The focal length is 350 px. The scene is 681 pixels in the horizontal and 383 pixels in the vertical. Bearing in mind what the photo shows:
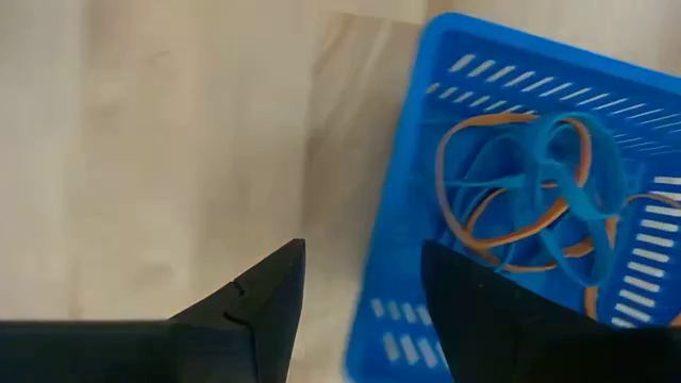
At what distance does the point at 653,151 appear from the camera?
161mm

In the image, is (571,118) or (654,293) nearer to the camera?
(571,118)

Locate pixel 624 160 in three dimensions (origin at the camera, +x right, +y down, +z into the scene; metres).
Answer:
(0.143, -0.017, 0.170)

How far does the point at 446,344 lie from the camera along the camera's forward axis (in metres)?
0.087

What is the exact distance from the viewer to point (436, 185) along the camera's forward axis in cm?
15.4

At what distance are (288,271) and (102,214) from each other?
116 mm

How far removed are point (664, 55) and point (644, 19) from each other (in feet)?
0.068

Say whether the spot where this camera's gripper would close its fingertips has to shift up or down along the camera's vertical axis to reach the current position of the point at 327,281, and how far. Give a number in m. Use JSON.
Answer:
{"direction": "down", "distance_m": 0.023}

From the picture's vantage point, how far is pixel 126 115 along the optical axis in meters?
0.146

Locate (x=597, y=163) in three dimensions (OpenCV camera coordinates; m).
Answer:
(0.117, -0.014, 0.154)

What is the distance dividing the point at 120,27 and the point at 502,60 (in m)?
0.149

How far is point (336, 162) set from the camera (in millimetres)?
157

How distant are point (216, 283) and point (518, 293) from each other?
0.129 metres

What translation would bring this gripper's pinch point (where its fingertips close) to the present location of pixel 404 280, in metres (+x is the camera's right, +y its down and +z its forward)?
(0.021, 0.023, 0.055)

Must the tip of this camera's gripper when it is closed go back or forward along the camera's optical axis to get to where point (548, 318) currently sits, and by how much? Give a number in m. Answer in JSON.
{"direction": "back", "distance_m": 0.050}

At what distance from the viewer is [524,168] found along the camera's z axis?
0.500 feet

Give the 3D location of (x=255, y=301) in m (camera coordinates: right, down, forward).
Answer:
(-0.015, 0.020, 0.064)

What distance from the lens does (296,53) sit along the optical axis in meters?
0.150

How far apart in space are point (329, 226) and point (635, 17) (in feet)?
0.580

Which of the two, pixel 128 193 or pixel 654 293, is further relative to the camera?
pixel 654 293

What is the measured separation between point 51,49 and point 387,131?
5.71 inches

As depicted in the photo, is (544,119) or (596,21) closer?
(544,119)

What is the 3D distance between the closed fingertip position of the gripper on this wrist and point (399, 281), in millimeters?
62

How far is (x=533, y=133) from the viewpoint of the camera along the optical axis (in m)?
0.142

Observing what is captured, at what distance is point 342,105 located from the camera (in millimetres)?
154
